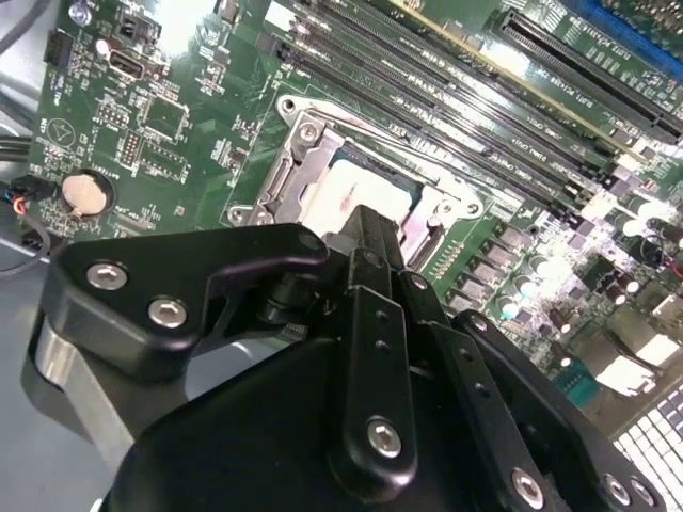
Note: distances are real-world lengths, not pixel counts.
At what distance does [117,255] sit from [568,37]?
179 millimetres

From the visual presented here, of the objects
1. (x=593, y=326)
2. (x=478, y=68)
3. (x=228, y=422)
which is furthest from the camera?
(x=593, y=326)

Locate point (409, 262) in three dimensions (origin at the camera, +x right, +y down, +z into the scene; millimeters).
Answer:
(33, 5, 203)

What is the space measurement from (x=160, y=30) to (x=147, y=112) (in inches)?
1.33

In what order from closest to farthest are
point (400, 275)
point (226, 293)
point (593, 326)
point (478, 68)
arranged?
1. point (226, 293)
2. point (400, 275)
3. point (478, 68)
4. point (593, 326)

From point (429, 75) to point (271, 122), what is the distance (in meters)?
0.07

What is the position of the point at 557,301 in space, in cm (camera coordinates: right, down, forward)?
(11.2, 2.5, 21.7)

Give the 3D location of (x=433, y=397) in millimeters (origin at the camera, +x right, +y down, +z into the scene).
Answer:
(20, 30, 88)

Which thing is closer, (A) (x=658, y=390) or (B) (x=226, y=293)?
(B) (x=226, y=293)

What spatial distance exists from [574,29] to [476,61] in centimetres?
3.9

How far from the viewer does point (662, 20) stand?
0.16m

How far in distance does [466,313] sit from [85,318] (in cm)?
9.7

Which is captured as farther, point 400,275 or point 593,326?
point 593,326

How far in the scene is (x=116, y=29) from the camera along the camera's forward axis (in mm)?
165

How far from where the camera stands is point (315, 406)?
0.07 metres

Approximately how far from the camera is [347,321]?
3.59 inches

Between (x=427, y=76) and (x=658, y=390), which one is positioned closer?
(x=427, y=76)

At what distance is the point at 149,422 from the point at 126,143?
0.524 feet

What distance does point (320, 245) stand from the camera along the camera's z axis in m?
0.12

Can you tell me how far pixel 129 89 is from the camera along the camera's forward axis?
0.585 feet

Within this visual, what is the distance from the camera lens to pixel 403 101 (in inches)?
6.90

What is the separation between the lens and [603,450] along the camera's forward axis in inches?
3.47

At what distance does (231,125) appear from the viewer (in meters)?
0.18
